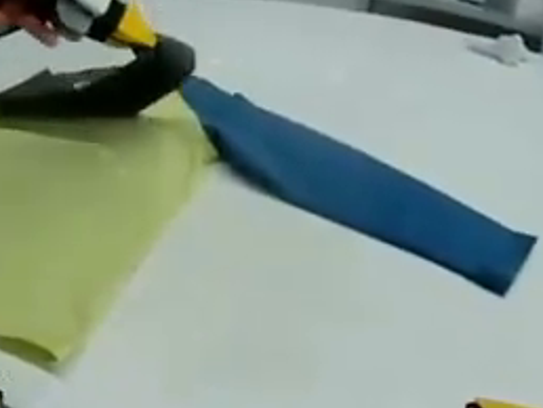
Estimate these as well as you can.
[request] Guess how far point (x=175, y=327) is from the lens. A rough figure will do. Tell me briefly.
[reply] The camera sees point (x=175, y=327) at a depth of 10 inches.
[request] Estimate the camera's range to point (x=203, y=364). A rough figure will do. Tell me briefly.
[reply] Point (x=203, y=364) has a depth from the camera of 9 inches.
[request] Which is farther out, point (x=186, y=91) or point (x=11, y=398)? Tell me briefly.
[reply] Measured from the camera, the farther of point (x=186, y=91) and point (x=11, y=398) is point (x=186, y=91).
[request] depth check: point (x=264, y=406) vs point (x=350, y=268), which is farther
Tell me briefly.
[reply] Comparing how far point (x=264, y=406) and point (x=350, y=268) are from the camera, the farther is point (x=350, y=268).
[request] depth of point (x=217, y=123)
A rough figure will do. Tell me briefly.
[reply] The range from the camera to point (x=217, y=123) is 18 inches.
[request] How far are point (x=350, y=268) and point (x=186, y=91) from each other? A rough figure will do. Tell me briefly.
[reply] The 3D distance between point (x=350, y=268) and point (x=186, y=91) comes to 13 inches.
